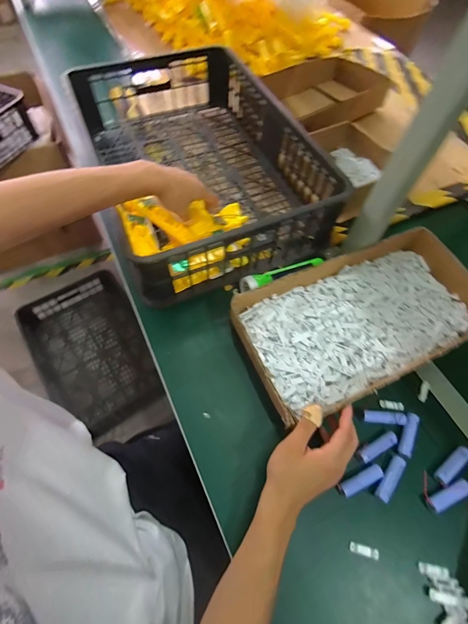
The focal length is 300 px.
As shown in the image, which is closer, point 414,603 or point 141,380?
point 414,603

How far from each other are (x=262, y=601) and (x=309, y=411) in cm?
20.5

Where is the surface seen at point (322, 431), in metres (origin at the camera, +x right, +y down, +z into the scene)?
(0.124, 0.168, 0.427)

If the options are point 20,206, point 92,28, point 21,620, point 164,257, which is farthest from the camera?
point 92,28

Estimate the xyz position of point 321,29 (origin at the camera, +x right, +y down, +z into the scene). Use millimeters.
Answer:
(322, -1037, 1113)

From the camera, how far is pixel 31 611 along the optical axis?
0.292m

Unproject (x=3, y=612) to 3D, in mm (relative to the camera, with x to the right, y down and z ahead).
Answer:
(-203, 264, 266)

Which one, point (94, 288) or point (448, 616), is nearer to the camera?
point (448, 616)

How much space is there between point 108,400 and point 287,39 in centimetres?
147.5

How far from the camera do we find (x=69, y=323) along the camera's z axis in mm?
1351

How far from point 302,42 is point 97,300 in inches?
50.63

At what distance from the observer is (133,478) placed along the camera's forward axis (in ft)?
1.831

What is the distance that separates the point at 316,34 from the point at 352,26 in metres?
0.262

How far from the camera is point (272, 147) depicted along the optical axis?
704 millimetres

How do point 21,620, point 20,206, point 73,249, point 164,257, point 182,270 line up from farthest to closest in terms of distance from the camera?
1. point 73,249
2. point 182,270
3. point 164,257
4. point 20,206
5. point 21,620

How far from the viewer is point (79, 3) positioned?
1.221 m

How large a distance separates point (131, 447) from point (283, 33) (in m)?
1.351

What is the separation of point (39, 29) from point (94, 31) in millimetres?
252

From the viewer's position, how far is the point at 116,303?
139.3 centimetres

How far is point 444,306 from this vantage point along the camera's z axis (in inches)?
21.86

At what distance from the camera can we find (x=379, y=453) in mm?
437

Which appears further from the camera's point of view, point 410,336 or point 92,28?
point 92,28

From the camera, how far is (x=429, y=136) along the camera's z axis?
1.262 ft
